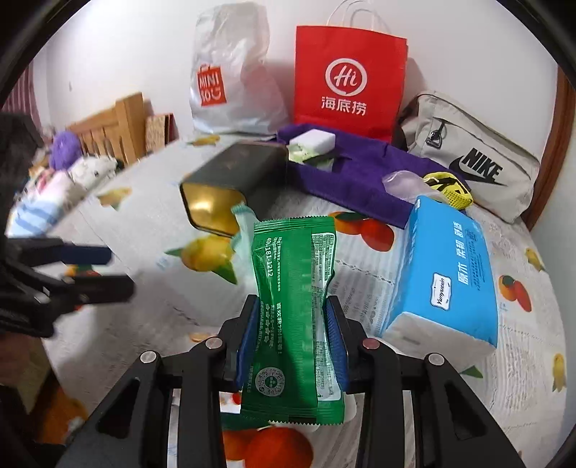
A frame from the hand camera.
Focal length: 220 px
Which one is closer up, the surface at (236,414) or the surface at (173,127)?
the surface at (236,414)
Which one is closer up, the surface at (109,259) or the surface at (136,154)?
the surface at (109,259)
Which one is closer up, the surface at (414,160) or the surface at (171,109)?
the surface at (414,160)
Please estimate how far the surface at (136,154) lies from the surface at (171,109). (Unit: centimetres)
25.7 cm
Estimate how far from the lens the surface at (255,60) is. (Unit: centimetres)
33.5 cm
